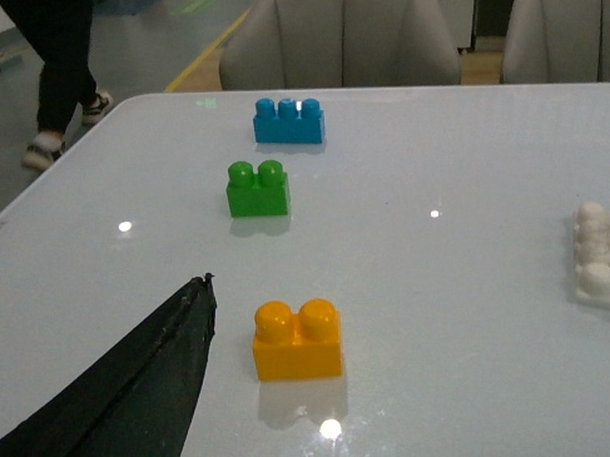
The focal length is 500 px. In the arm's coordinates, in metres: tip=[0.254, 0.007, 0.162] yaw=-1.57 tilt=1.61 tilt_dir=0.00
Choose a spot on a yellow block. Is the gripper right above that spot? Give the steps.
Yellow block: pixel (299, 338)
Where the gripper would land: below the picture
Offset right in the picture ≈ -0.045 m
Offset up in the picture ≈ 0.178 m
Picture right, in the arm's axes = (cos(yaw), sin(yaw)) = (cos(-1.57), sin(-1.57)) = (0.001, -1.000)
Picture up, in the arm's axes = (-sin(yaw), cos(yaw)) = (1.000, 0.001)
Move = offset right · picture right + offset up · picture up = -0.045 · (0.001, -1.000) + 0.178 · (1.000, 0.001) = (0.178, 0.045) m
Goal = tip + move = (0.254, 0.007) + (0.178, 0.045) = (0.432, 0.052) m
Distance to move = √(0.178² + 0.045²) = 0.184 m
Lined up (within 0.02 m)? 0.184 ≥ 0.02, so no
